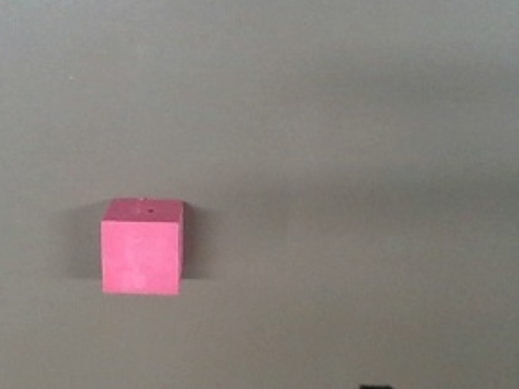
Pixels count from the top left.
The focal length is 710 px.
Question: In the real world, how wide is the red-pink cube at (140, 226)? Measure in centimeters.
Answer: I'd say 6.2 centimeters.

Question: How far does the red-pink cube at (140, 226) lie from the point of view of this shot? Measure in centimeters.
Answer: The depth is 54.1 centimeters.

